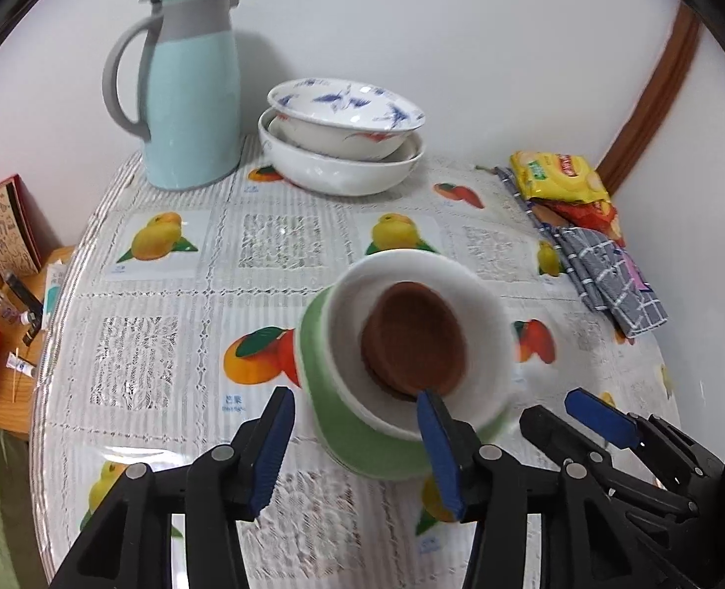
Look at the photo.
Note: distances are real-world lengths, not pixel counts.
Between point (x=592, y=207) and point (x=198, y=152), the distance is 64.2 centimetres.
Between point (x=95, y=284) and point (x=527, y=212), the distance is 59.0 centimetres.
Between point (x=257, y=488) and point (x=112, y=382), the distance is 18.8 centimetres.
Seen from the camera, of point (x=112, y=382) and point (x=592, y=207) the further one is point (x=592, y=207).
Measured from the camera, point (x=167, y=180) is 28.0 centimetres away.
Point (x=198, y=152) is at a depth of 27.1 centimetres.
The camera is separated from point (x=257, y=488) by 6.5 centimetres.
